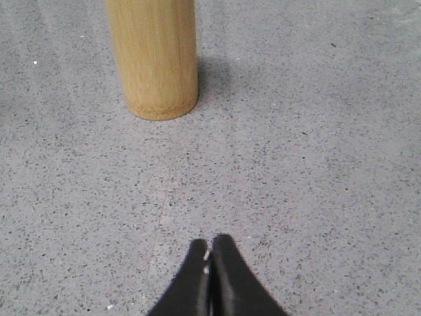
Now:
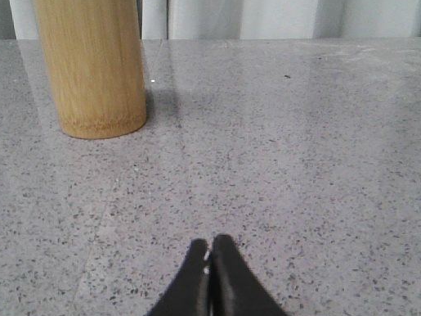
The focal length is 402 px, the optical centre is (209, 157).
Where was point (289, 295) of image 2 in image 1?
[294, 292]
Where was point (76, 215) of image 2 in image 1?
[144, 203]
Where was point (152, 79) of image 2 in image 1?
[203, 42]
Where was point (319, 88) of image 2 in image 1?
[361, 65]
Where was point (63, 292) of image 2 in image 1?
[139, 271]
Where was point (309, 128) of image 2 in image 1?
[340, 121]
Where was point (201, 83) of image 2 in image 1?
[249, 49]
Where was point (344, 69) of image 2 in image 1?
[393, 36]
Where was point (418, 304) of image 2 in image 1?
[385, 309]
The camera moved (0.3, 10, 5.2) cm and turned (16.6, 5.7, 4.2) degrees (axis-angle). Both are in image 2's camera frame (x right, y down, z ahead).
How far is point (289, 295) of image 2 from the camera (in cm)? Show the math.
Match in image 1: (294, 292)
Lens distortion: small
Corrected for the turn = (294, 292) rotated by (-16.6, -5.7, -4.2) degrees = (278, 429)
Shift in y = 429 − 295 = 134 px
Pixels from centre = 429 − 157 = 272 px
Depth = (focal length × move down − pixels from centre × move ahead) / shift = (402 × 10 − 272 × 5.2) / 134 = (4020 − 1414.4) / 134 = 2605.6 / 134 = 19.4 cm
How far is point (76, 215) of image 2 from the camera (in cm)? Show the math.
Match in image 1: (144, 203)
Lens distortion: small
Corrected for the turn = (144, 203) rotated by (-16.6, -5.7, -4.2) degrees = (103, 338)
Shift in y = 338 − 215 = 123 px
Pixels from centre = 338 − 157 = 181 px
Depth = (focal length × move down − pixels from centre × move ahead) / shift = (402 × 10 − 181 × 5.2) / 123 = (4020 − 941.2) / 123 = 3078.8 / 123 = 25.0 cm
